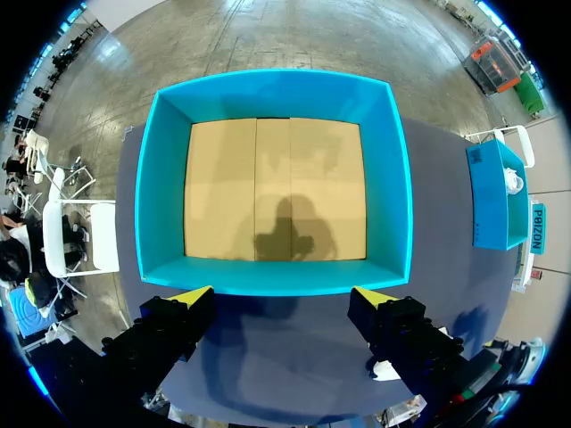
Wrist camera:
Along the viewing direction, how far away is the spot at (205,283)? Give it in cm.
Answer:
21.1 cm
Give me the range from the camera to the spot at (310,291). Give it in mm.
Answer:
203 mm
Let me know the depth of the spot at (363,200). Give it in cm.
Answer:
34.0 cm
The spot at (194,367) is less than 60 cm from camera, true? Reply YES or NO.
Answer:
YES
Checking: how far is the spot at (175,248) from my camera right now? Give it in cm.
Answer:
30.2 cm
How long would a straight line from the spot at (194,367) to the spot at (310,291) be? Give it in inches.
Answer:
17.2 in
